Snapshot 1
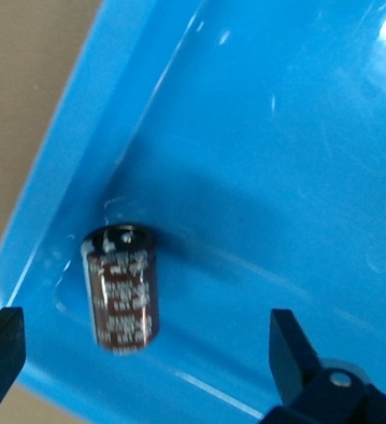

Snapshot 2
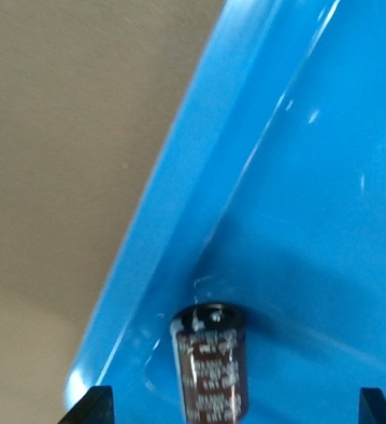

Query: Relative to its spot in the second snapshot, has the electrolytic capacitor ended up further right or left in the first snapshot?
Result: left
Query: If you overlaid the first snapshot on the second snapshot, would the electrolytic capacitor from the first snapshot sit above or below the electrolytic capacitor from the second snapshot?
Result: above
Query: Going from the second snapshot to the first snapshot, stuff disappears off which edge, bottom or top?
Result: top
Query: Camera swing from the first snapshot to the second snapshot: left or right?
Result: left
